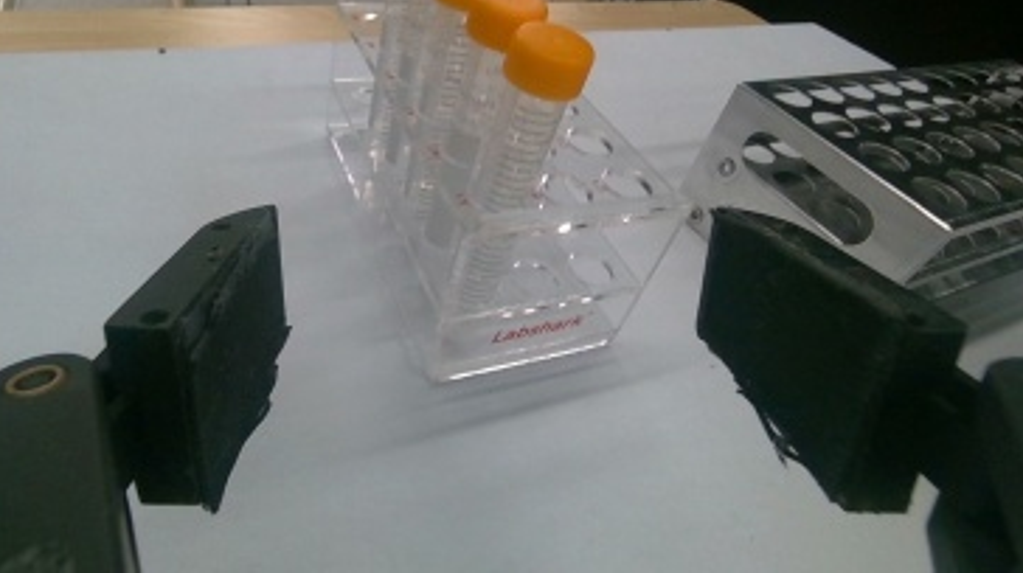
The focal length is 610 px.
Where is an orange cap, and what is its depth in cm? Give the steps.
Position in the image: (552, 54)
Edges: (513, 45), (585, 76)
Apparent span = sqrt((585 - 513)**2 + (76 - 45)**2) = 78 px
Physical span ~ 1.9 cm
Depth = focal length * physical span / apparent span = 610 * 1.9 / 78 = 14.9 cm
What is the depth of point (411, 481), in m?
0.186
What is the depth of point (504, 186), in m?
0.177
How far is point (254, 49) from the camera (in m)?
0.367
